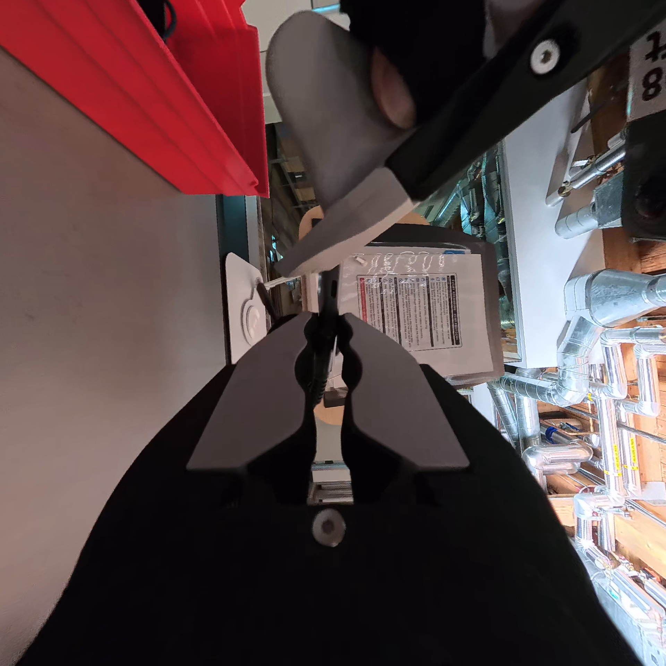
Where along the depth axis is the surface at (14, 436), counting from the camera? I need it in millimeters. ~161 millimeters
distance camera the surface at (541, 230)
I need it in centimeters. ~256.3 centimeters
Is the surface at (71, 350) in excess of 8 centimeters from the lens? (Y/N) Y
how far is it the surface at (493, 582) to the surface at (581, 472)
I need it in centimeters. ~414.9 centimeters
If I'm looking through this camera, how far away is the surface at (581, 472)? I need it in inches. ~116.0 inches
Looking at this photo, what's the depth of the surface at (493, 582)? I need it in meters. ~0.044 meters
